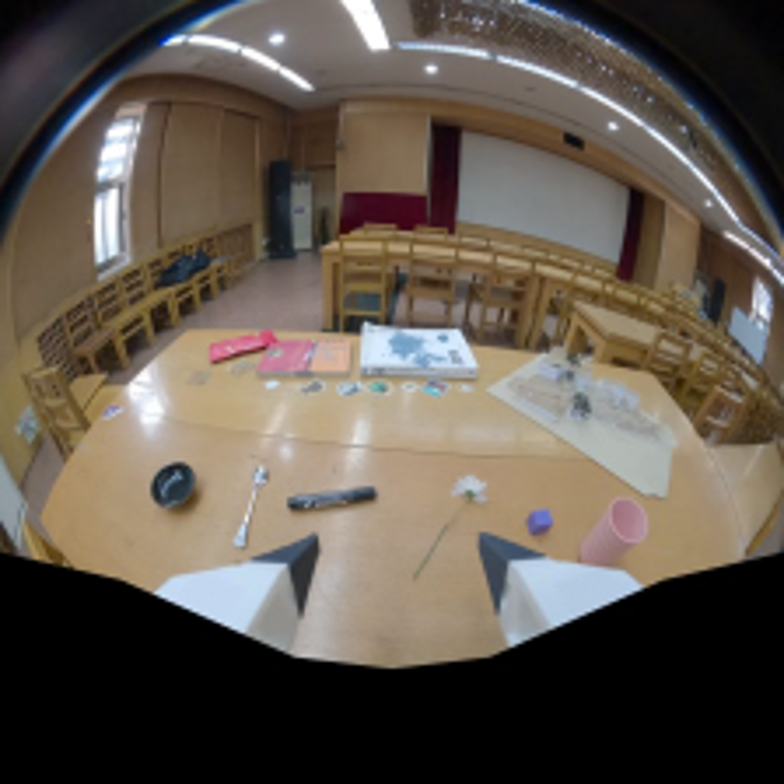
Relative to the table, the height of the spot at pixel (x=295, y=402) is 0.0 inches.
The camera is 15.9 inches above the table.
